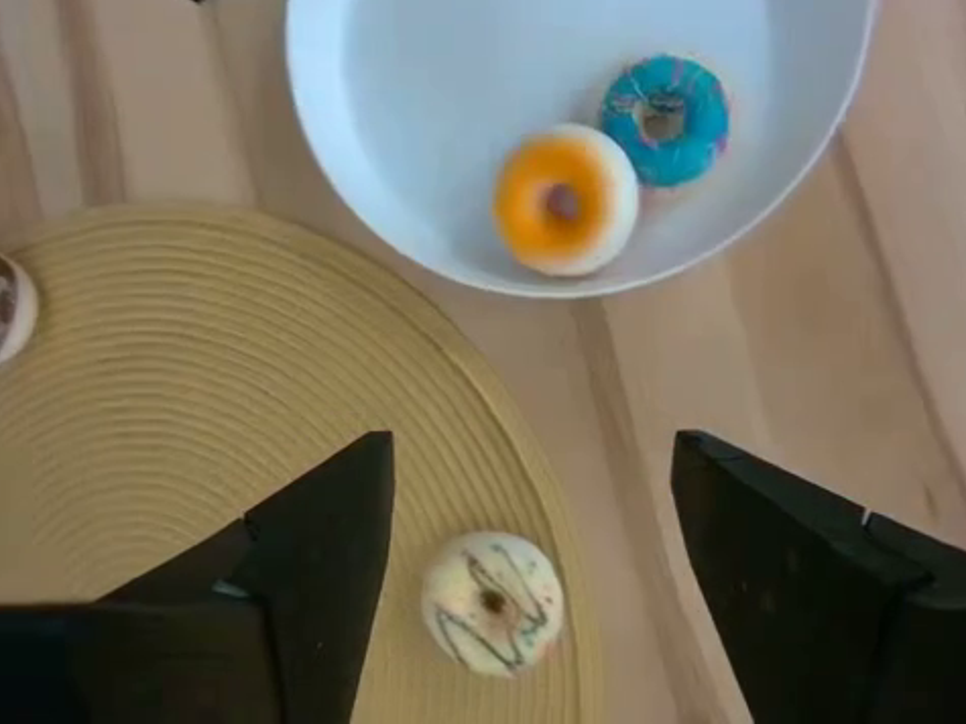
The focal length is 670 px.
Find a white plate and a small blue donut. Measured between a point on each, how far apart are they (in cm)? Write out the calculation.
White plate: at (436, 74), depth ~ 24.9 cm
Small blue donut: at (666, 102), depth ~ 21.7 cm
Difference across the image ~ 8.1 cm
Depth difference = 24.9 - 21.7 = 3.2 cm
Total distance = sqrt(difference across the image**2 + depth difference**2) = sqrt(8.1**2 + 3.2**2) = 8.7 cm
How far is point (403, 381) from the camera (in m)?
0.251
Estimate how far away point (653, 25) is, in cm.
23.5
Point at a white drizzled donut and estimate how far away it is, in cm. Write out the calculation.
Location: (495, 598)
Edges: (443, 551), (544, 651)
Apparent size = sqrt((544 - 443)**2 + (651 - 551)**2) = 142 px
Real size ~ 4.7 cm
Depth = focal length * real size / apparent size = 670 * 4.7 / 142 = 22.2 cm
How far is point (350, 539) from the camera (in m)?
0.080
